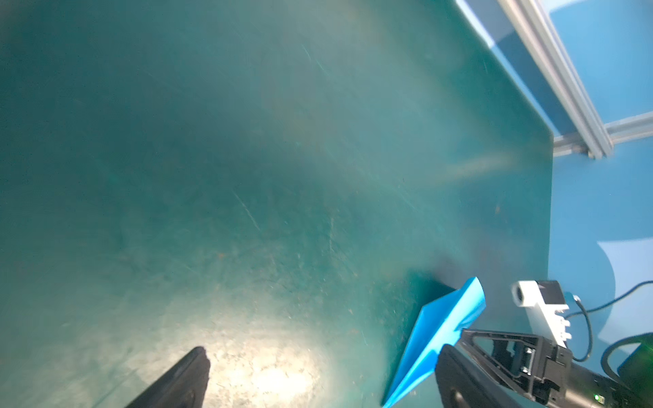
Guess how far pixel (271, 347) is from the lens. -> around 8.3 inches
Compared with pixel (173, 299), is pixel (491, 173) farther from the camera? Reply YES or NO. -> YES
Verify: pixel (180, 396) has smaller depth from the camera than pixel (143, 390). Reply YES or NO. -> YES
